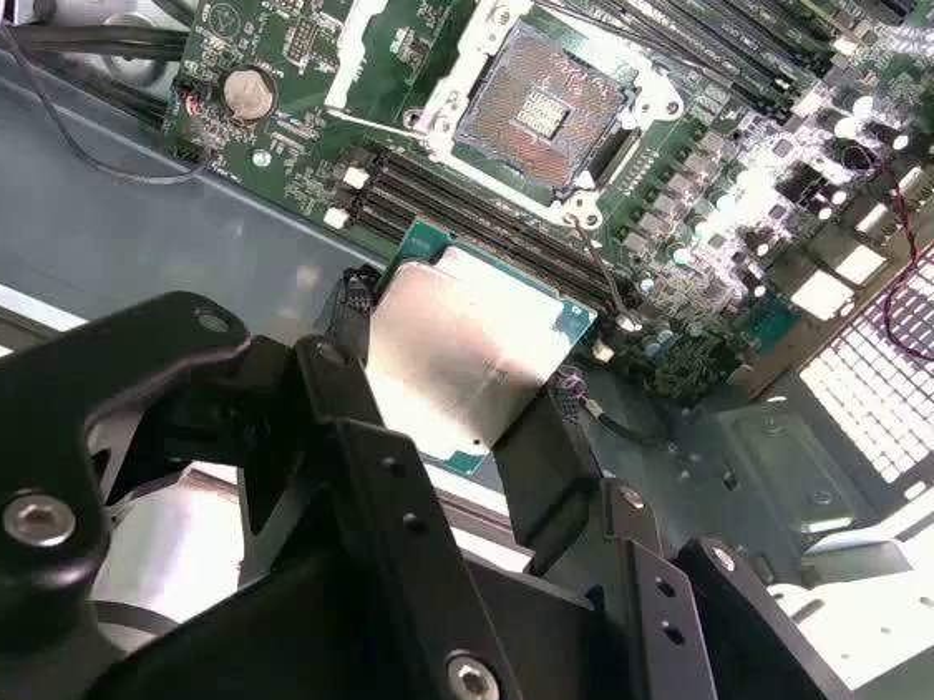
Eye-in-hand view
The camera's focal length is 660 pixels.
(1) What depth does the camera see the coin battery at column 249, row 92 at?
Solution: Around 27.2 centimetres.
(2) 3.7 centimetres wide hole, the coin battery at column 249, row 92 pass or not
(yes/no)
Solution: Yes
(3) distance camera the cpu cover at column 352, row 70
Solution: The depth is 22.8 centimetres.
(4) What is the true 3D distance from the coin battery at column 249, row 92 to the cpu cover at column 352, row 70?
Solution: 6.4 centimetres
